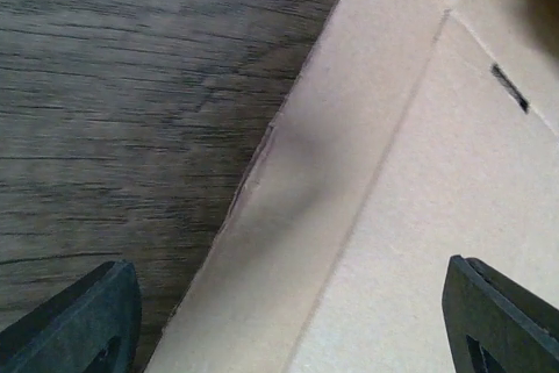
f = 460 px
How far do the arm's fingertips sit from the paper box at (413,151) in metres? 0.072 m
